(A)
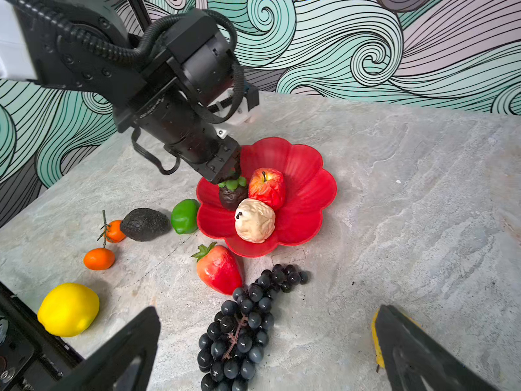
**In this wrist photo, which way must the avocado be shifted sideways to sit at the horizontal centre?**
Right

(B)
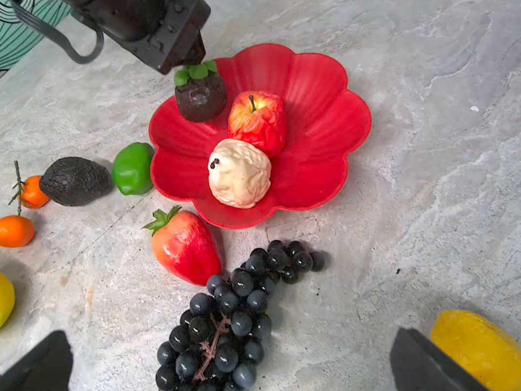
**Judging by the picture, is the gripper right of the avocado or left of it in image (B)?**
Right

